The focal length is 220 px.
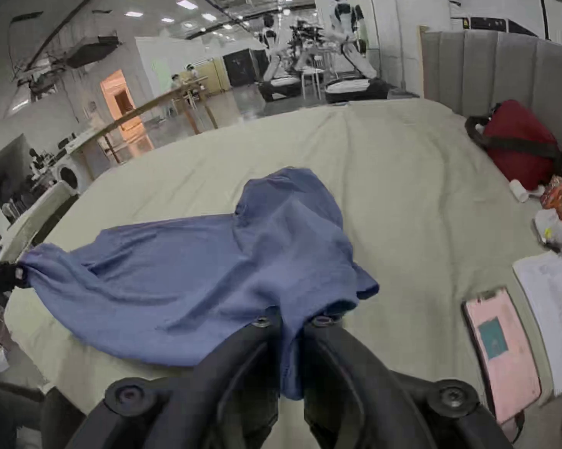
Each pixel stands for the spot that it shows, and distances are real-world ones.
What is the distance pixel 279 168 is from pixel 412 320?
1.403 feet

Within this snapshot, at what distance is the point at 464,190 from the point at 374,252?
0.243 meters

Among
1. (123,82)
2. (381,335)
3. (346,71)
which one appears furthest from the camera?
(123,82)

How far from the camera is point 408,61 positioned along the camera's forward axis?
78.51 inches

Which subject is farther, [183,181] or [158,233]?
[183,181]

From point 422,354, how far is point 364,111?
84.5 cm

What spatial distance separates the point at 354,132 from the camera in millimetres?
593

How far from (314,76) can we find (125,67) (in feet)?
20.380

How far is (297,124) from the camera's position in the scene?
2.474 ft

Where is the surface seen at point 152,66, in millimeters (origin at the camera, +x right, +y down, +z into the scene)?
(-4097, -4860, 4866)

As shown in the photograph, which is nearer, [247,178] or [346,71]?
[247,178]

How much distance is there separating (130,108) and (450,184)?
838.2cm

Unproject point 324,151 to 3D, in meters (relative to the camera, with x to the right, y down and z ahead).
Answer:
(0.112, -0.190, 0.534)

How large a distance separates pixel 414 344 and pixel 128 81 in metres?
8.128

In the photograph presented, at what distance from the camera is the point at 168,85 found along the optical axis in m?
5.699

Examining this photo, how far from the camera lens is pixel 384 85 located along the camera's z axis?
1.824 metres

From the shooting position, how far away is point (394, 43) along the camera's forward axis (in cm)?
208.1

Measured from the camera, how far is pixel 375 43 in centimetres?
249.1

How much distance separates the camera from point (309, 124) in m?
0.724

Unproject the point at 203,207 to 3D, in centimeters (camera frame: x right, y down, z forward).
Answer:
(-17.3, -3.8, 46.6)

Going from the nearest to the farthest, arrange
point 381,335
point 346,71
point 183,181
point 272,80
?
point 381,335 → point 183,181 → point 272,80 → point 346,71

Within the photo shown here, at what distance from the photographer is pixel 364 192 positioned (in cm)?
37.6

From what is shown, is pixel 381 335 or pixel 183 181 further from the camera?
pixel 183 181
